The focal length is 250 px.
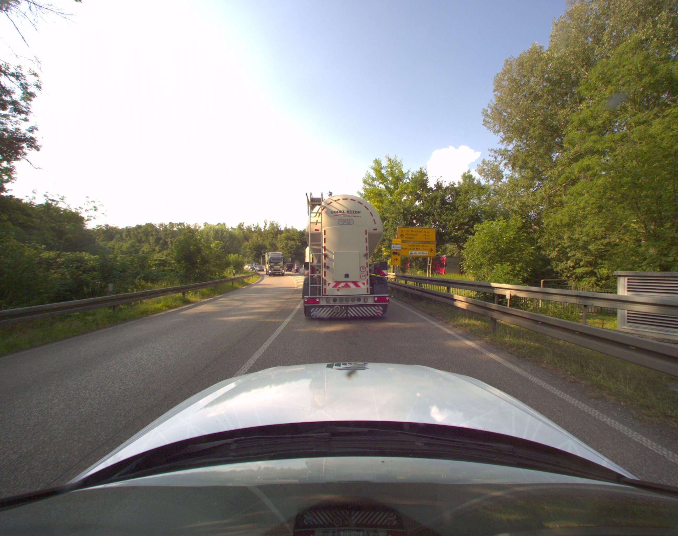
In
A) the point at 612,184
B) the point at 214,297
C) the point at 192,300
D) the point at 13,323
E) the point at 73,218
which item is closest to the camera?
the point at 13,323

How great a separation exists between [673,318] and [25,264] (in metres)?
23.2

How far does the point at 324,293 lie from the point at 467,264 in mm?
11717

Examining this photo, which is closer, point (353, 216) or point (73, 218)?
point (353, 216)

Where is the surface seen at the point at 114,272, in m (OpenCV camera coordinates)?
(-14.71, 0.37, 16.32)

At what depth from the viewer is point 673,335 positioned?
5.97 metres

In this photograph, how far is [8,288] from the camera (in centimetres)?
1126

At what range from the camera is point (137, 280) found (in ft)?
50.2

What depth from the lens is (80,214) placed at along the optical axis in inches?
691

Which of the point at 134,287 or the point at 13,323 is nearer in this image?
the point at 13,323

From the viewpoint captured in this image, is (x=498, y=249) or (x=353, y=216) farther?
(x=498, y=249)

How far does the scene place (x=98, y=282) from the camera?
17.4 metres

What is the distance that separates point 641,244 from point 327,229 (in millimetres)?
9953

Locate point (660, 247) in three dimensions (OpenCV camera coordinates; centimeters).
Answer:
(995, -59, 797)

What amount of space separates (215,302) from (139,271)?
9.00m

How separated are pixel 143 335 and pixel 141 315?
3264 mm

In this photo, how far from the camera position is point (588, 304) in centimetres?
583

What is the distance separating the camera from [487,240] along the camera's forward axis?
14.2 metres

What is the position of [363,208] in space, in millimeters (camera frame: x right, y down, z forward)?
(603, -1740, 7784)

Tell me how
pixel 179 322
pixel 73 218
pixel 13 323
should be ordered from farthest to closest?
1. pixel 73 218
2. pixel 179 322
3. pixel 13 323

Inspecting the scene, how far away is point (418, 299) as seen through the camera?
10.8 meters

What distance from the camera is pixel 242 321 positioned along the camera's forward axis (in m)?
7.14

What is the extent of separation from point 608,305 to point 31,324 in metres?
13.4
